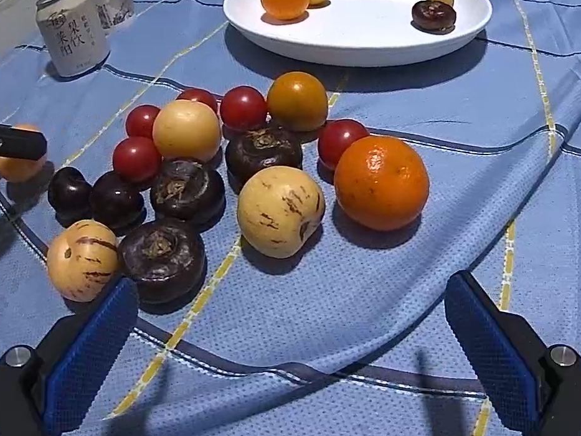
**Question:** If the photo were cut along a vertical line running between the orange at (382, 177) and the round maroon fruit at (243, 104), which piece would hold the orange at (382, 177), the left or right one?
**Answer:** right

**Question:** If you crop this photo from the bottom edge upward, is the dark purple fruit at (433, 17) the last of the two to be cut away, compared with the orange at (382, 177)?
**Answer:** yes

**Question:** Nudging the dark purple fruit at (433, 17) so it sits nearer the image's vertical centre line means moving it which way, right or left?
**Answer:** left

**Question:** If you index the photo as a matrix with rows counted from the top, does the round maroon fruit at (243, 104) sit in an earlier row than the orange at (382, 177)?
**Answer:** yes

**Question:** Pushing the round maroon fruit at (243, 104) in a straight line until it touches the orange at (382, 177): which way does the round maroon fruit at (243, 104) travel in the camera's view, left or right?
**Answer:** right

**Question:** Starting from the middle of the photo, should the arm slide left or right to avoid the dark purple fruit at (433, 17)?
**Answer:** left

